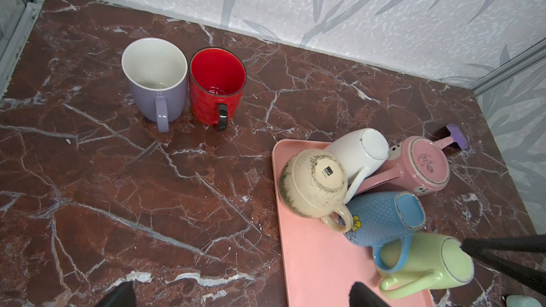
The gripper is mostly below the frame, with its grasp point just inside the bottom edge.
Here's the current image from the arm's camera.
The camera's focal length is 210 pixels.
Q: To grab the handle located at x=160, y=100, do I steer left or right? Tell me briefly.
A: Left, I think.
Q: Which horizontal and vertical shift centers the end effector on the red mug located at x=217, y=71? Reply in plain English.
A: 4.2 cm to the left and 7.1 cm up in the end effector's frame.
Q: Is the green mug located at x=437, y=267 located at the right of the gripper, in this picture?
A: Yes.
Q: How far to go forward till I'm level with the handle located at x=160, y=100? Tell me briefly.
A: 24.7 cm more.
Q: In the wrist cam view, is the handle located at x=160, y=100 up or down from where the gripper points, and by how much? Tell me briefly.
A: Approximately 4.1 cm up.
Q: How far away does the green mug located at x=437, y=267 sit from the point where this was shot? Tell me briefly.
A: Close to 29.2 cm.
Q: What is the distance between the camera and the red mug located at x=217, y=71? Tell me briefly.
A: Estimated at 36.6 cm.
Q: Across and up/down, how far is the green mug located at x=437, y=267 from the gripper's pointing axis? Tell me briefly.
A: Move 26.6 cm to the right and 15.0 cm down.
